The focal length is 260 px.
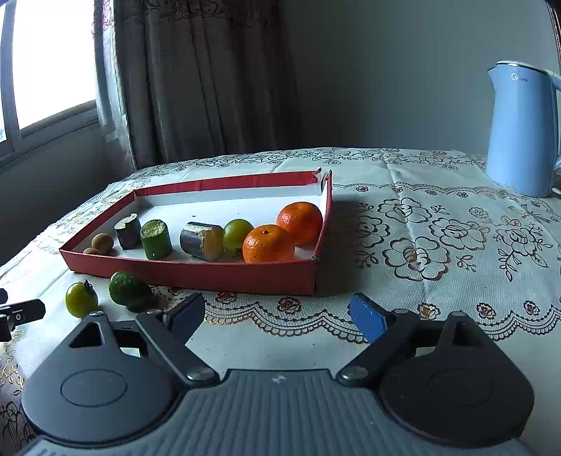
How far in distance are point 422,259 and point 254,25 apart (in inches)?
48.58

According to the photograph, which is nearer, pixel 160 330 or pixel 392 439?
pixel 392 439

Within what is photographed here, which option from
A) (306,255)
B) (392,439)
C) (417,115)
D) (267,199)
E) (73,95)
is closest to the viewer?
(392,439)

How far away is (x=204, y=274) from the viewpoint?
20.0 cm

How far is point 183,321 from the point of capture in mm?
102

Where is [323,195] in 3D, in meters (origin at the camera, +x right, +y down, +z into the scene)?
(0.059, -0.048, 0.329)

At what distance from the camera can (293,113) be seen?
1236 mm

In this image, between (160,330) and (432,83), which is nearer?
(160,330)

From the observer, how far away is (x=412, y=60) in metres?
0.80

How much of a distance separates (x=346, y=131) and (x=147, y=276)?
1145mm

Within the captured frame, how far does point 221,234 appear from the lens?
0.25 meters

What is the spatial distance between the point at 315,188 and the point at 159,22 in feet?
2.62

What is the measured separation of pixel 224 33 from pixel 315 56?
0.47 meters

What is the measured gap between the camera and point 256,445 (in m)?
0.04

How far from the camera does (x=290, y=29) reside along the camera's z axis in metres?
1.02

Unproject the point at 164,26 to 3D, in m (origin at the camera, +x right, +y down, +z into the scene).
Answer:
(-0.378, -0.693, 0.613)

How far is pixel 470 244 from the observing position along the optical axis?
21.6 cm

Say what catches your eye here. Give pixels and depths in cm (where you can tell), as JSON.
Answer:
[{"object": "green cut fruit", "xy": [130, 291], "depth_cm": 19.3}, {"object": "light blue kettle", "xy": [522, 129]}, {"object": "green tomato", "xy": [237, 234], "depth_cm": 24.1}, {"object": "red shallow box", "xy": [196, 272], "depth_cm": 20.0}, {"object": "floral lace cloth", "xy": [438, 245]}]
